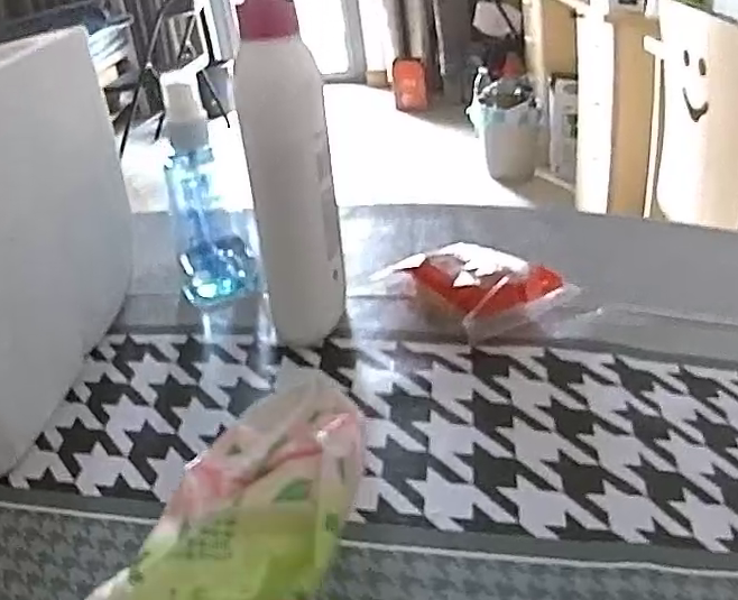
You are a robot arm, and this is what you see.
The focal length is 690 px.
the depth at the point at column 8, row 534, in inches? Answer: 9.2 in
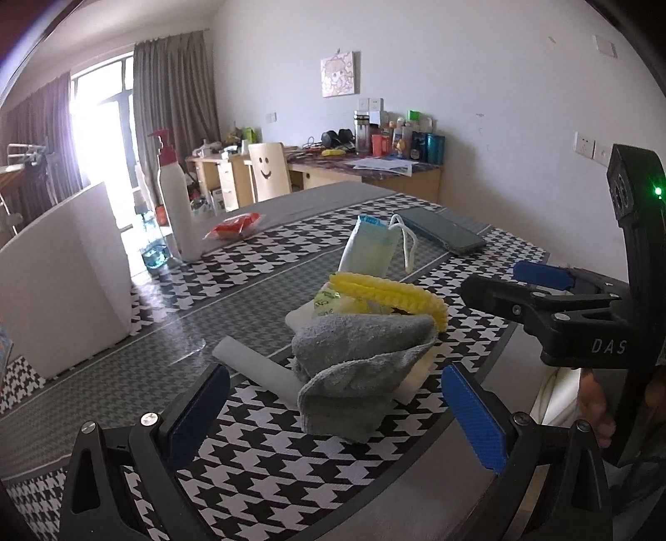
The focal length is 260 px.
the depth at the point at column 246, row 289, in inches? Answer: 10.8 in
